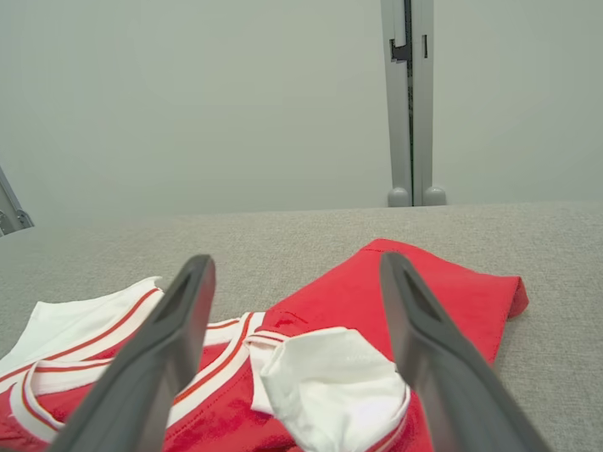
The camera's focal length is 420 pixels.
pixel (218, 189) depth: 91.7cm
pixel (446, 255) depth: 35.7cm
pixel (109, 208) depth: 101.1cm
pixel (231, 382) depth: 23.3cm
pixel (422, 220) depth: 42.4cm
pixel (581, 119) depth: 68.9cm
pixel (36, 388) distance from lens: 24.1cm
